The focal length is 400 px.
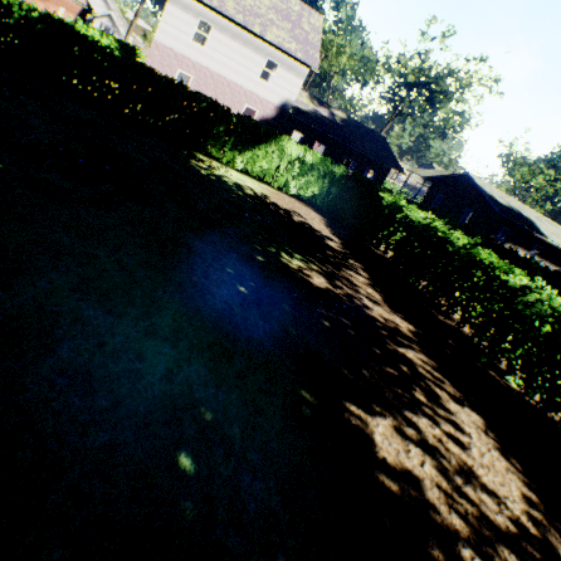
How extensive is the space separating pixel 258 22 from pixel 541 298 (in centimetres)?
2592

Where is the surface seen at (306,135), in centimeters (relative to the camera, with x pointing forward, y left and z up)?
(2961, -194, 1117)

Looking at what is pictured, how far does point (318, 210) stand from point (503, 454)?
1322cm

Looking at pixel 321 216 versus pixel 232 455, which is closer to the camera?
pixel 232 455

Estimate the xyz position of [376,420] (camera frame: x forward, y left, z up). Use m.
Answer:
(5.52, -1.26, -1.80)

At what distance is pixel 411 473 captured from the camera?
4.93m

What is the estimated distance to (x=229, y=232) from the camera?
941 centimetres

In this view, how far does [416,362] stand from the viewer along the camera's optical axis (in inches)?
312

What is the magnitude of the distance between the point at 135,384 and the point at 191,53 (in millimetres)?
27022

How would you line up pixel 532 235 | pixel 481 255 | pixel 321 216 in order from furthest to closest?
pixel 532 235
pixel 321 216
pixel 481 255

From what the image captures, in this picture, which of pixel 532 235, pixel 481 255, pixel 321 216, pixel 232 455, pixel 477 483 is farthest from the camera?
pixel 532 235

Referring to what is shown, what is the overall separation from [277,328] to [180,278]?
1.70 m

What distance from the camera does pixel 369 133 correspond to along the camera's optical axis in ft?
112

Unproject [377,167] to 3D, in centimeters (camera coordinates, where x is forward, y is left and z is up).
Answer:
(3223, -800, 938)

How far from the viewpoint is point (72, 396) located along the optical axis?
359cm

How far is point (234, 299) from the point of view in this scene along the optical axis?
655 cm

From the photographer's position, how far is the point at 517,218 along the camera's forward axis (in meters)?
37.6

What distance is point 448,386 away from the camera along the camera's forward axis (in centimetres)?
764

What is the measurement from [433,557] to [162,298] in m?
4.11

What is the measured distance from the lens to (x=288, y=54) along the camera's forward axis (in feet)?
85.9

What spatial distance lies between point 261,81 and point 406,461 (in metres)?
27.5

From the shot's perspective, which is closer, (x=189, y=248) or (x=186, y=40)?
(x=189, y=248)

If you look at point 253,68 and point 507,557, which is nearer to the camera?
point 507,557
